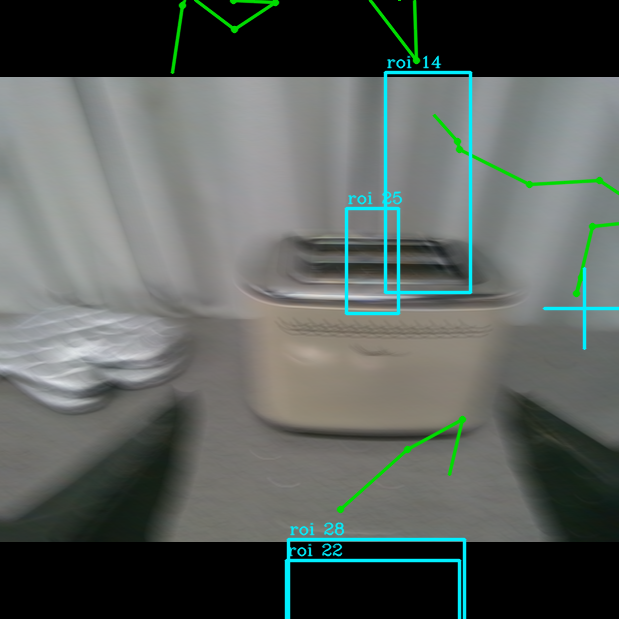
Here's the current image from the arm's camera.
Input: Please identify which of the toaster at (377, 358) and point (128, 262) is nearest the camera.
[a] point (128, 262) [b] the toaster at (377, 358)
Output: [b]
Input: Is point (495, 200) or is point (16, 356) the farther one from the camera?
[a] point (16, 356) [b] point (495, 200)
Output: [b]
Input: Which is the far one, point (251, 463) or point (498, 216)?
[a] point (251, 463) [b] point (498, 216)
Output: [b]
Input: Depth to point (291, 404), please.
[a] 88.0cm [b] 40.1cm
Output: [b]
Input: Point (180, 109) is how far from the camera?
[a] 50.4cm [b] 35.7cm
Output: [a]
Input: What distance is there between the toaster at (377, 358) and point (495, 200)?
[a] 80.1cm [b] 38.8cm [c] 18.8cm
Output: [b]
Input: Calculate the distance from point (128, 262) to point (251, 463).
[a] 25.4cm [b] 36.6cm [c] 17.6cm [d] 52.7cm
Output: [b]
